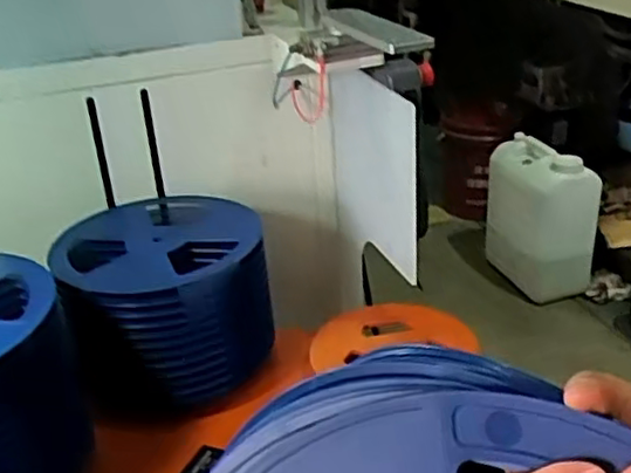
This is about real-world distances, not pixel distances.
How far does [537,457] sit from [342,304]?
135.2 centimetres

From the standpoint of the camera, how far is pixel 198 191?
1.438m

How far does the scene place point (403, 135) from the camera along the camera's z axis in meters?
1.159

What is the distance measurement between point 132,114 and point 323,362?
0.491 m

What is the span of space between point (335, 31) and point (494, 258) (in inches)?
52.05

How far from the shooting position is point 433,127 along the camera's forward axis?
2.455m

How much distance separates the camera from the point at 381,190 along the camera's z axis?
124.0 centimetres

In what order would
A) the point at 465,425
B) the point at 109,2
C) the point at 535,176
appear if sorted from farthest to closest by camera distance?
the point at 535,176 → the point at 109,2 → the point at 465,425

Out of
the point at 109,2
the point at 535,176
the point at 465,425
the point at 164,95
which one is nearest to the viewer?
the point at 465,425

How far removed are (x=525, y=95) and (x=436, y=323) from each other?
117.7cm

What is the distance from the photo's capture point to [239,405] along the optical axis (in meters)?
1.169

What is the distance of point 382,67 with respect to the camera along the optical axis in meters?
1.136

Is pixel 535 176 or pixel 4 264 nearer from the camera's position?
pixel 4 264

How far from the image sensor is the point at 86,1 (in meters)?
1.425

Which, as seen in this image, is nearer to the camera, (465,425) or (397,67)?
(465,425)

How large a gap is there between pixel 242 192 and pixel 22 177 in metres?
0.389

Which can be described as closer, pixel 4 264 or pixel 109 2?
pixel 4 264

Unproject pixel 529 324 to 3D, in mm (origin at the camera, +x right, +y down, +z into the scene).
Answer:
(551, 228, 1984)

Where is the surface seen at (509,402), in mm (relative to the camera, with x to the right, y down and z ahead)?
(88, 75, 349)

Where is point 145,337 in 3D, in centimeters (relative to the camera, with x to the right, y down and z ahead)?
(-23.0, 13.7, 106.2)

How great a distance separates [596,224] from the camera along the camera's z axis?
2030 millimetres

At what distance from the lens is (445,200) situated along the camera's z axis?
254.5 centimetres

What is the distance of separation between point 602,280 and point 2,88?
1604 mm
